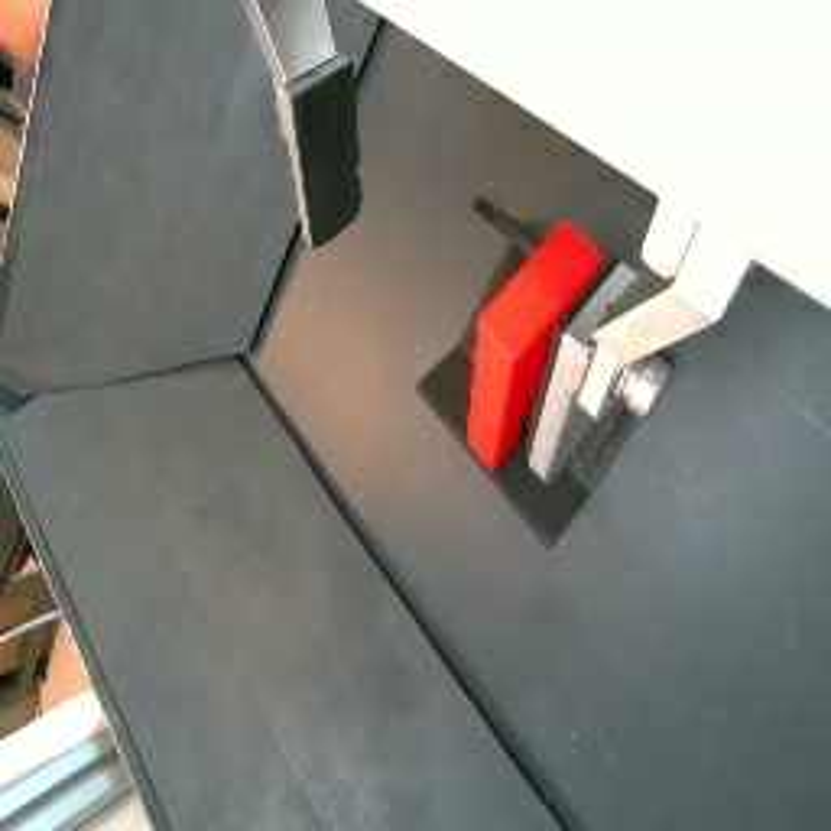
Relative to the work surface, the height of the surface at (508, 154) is 0.0 centimetres.
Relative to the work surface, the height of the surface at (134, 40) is 11.0 centimetres.
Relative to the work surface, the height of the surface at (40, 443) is 12.4 centimetres.
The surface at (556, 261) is 9.4 centimetres above the work surface.
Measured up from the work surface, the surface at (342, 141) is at 21.7 centimetres.
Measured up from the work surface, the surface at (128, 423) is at 7.8 centimetres.
